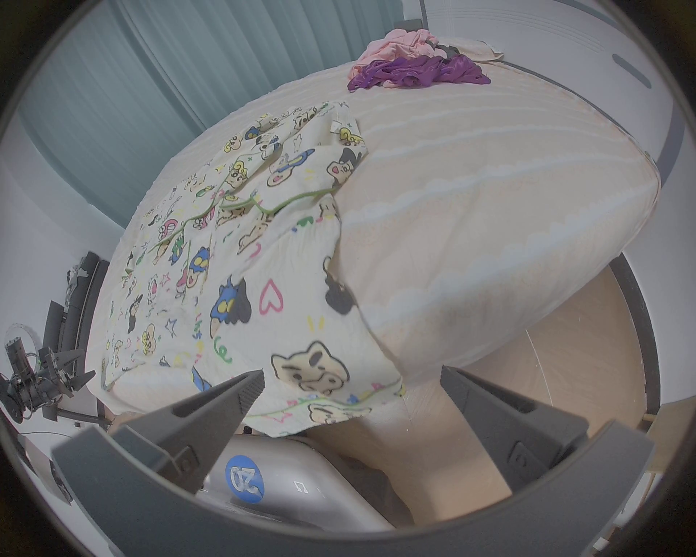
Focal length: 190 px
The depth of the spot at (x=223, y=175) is 23 centimeters.
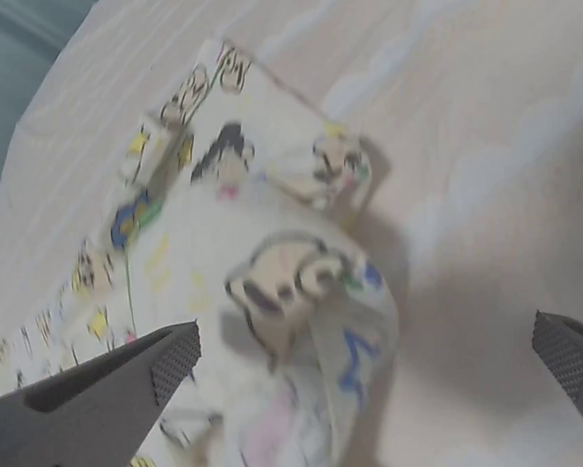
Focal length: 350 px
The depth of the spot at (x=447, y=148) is 12 centimeters.
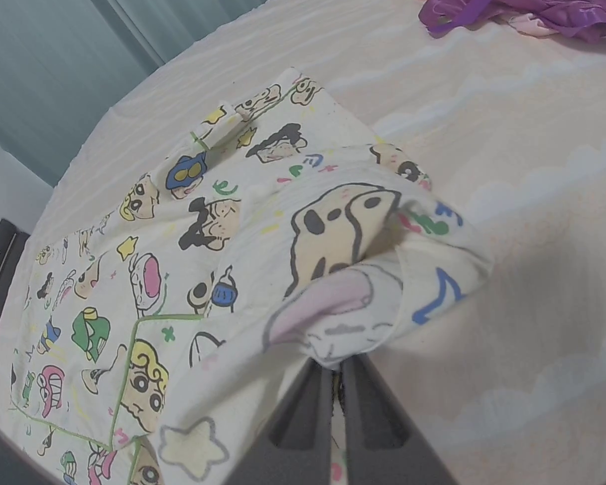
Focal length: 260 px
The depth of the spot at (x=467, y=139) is 11 centimeters.
